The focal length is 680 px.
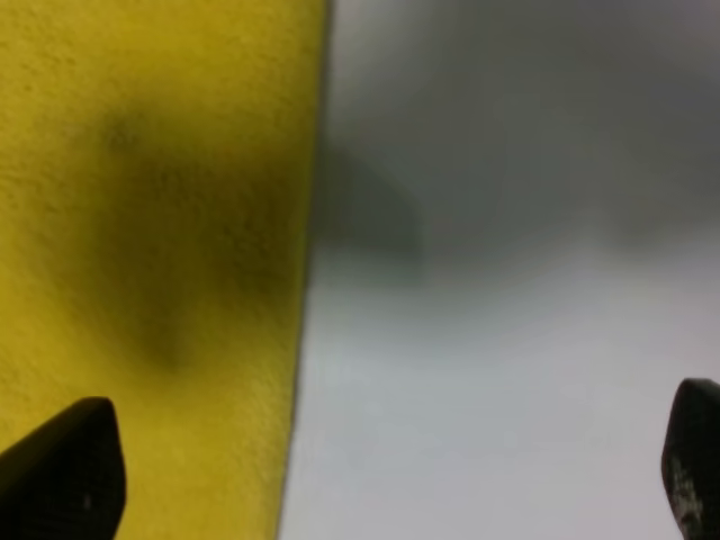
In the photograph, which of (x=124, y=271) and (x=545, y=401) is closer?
(x=124, y=271)

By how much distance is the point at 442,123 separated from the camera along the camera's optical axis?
15.9 centimetres

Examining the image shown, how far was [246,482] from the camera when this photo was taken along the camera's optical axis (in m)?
0.168

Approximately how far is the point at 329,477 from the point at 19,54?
11.9 cm

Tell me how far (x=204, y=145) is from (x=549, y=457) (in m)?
0.119

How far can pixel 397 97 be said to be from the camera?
0.512 feet

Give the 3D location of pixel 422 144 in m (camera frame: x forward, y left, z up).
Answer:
(0.159, -0.015, 0.028)

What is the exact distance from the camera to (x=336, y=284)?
16.3cm

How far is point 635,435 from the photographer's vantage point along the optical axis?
0.186 metres

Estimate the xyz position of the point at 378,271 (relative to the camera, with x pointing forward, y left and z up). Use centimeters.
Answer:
(16.4, -0.5, -0.1)

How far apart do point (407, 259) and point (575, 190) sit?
45 mm

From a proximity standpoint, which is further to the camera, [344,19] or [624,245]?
[624,245]

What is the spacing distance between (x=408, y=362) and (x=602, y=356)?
0.052 metres

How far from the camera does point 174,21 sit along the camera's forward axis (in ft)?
0.460

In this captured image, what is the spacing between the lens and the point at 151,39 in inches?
5.54

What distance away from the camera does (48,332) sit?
15.3cm

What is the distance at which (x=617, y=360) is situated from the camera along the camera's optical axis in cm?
18.0

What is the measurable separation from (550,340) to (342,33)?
0.091 m

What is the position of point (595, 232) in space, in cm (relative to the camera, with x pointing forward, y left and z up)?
(17.1, -5.9, 0.8)

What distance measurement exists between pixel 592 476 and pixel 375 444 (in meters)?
0.061
